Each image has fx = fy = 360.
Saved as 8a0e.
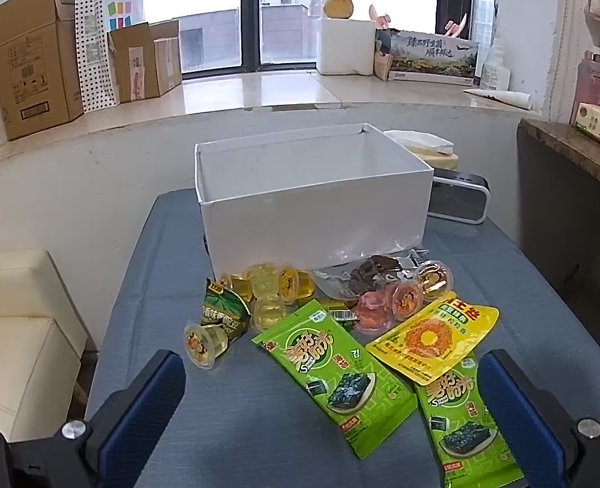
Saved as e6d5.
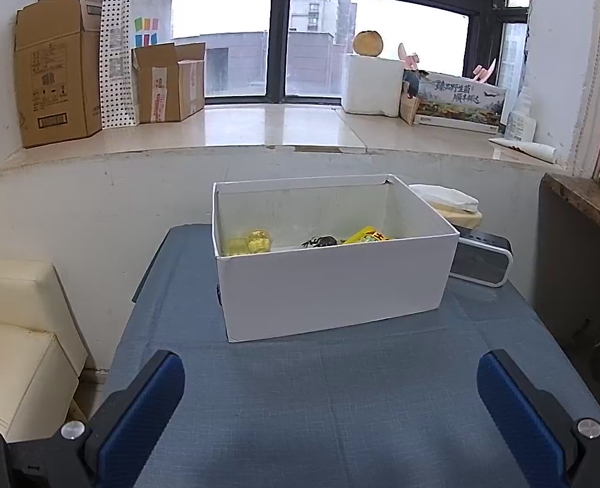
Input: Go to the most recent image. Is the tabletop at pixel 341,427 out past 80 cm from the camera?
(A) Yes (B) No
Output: (B) No
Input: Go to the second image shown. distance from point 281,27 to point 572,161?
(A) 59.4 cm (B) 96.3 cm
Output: (B) 96.3 cm
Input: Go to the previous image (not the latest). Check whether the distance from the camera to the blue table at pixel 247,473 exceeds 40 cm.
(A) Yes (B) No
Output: (B) No
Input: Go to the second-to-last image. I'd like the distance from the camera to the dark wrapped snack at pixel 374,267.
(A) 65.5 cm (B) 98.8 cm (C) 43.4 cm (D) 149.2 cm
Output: (C) 43.4 cm
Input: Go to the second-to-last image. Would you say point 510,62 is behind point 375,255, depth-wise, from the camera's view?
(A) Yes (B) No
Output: (A) Yes
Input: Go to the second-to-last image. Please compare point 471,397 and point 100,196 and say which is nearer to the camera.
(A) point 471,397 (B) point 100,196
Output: (A) point 471,397
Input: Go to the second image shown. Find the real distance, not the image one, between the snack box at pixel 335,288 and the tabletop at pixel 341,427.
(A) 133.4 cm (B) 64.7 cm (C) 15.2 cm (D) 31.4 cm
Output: (C) 15.2 cm
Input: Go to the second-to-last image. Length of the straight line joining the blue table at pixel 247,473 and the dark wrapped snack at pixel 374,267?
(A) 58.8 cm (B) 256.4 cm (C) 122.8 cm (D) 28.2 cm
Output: (D) 28.2 cm
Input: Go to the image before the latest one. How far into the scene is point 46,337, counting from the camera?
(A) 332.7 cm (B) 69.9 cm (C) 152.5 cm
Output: (B) 69.9 cm
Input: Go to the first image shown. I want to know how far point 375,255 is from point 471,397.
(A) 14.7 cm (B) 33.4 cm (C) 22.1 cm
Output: (C) 22.1 cm
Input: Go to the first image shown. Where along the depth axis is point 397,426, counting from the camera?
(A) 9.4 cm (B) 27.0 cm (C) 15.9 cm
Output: (B) 27.0 cm
